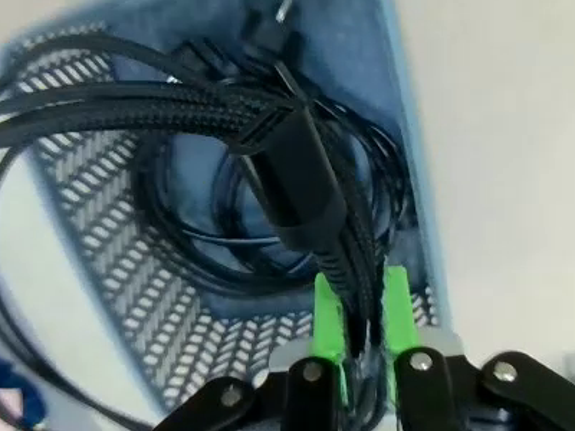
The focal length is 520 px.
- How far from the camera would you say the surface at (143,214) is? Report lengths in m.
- 0.387 m.
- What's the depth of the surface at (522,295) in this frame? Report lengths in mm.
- 419 mm.
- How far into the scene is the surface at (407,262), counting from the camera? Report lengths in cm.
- 41.5 cm.
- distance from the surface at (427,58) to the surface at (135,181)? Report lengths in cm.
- 23.0 cm.
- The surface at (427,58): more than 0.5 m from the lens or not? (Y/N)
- N.
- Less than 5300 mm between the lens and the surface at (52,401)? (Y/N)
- Y.
